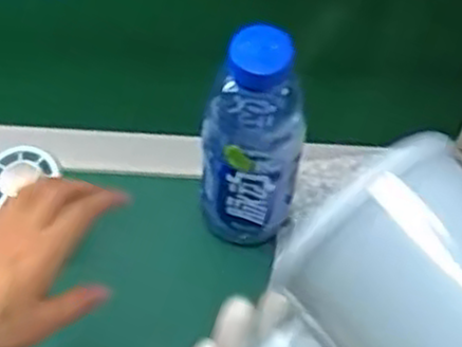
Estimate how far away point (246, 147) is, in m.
0.547
